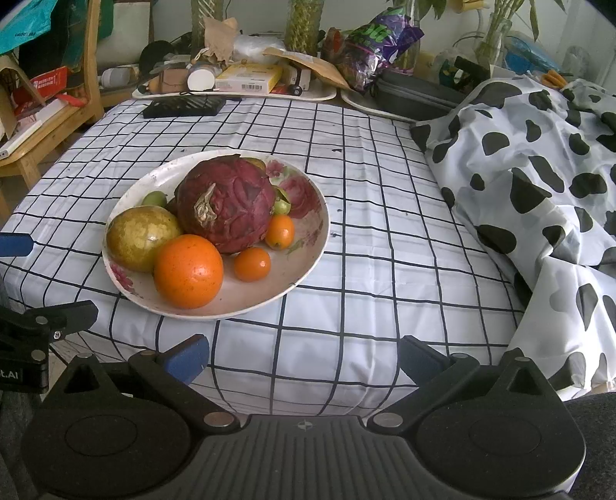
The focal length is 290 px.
> How far does the point at (233, 130) lie from the point of view of this shot?
38.2 cm
> So which is further, the point at (507, 385) or the point at (194, 87)?
the point at (194, 87)
> Would you say the point at (87, 216) or the point at (243, 458) is farther from the camera?
the point at (87, 216)
> How far is the point at (524, 150) from where the picture was taken?
30.7 cm
> Where along the depth axis is the point at (394, 124), counting from the camera?
45.5 cm
> how far the point at (87, 216) from the point at (524, 150)
58.3 cm
